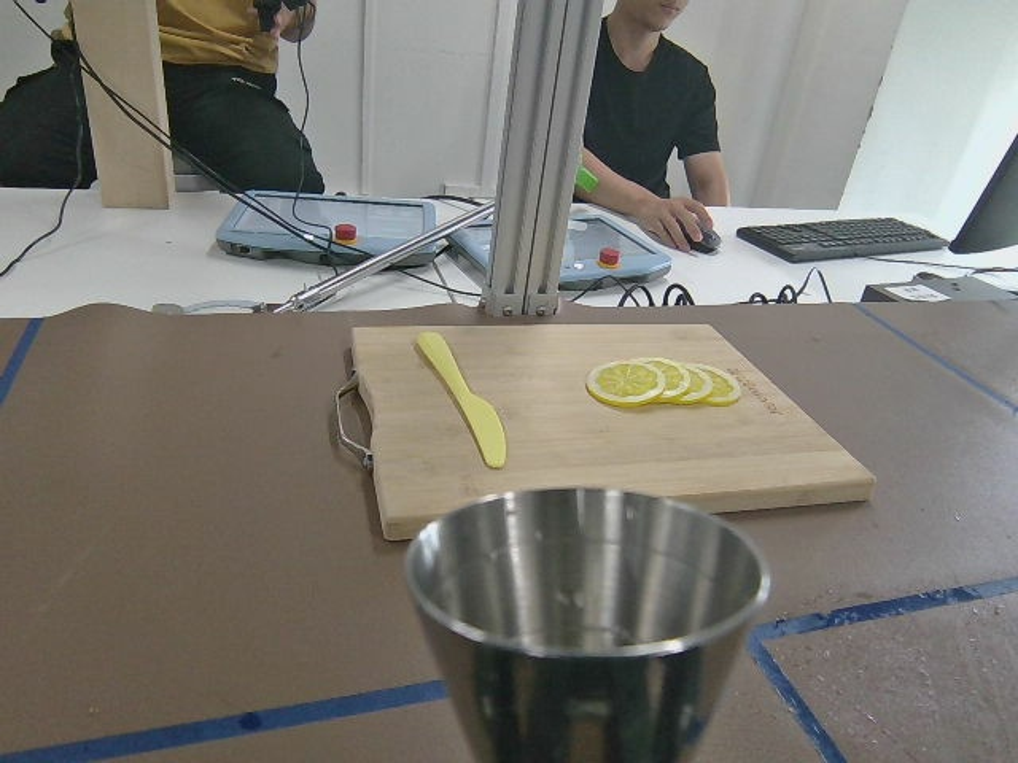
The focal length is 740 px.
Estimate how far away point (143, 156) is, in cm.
108.6
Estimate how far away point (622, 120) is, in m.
1.661
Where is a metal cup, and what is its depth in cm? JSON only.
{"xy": [584, 612], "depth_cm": 14.2}
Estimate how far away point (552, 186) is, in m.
0.624
